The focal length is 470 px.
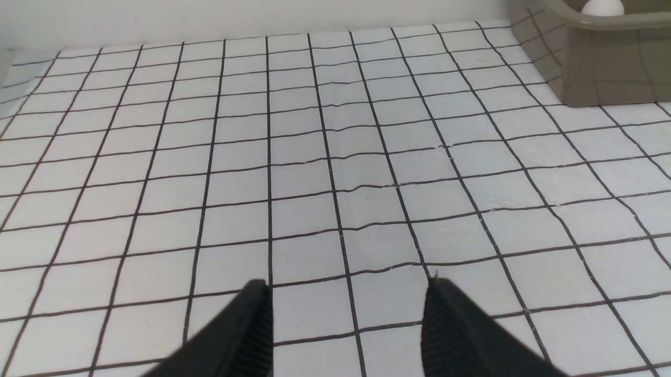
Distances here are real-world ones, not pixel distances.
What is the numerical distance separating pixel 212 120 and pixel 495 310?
0.952 ft

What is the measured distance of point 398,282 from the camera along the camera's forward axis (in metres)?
0.290

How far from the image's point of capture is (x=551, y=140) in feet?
1.260

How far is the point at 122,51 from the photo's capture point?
0.539 m

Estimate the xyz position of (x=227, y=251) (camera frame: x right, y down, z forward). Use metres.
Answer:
(-0.073, 0.038, 0.316)

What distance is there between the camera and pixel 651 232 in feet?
1.016

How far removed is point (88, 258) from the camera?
31.7 centimetres

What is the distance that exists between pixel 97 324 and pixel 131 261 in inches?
1.85

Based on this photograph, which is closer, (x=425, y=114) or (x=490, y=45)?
(x=425, y=114)

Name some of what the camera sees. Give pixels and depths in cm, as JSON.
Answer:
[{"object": "box", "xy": [603, 63], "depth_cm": 36.6}]

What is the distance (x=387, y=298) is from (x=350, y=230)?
0.060 metres

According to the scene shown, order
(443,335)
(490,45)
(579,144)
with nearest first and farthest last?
1. (443,335)
2. (579,144)
3. (490,45)

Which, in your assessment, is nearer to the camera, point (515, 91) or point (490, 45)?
point (515, 91)

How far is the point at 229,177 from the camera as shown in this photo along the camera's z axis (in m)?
0.371

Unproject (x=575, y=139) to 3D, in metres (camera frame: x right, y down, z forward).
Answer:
(0.192, -0.044, 0.383)

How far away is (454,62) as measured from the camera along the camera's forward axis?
1.593ft

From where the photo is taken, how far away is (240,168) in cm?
37.8

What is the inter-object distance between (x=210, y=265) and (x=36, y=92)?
320 millimetres
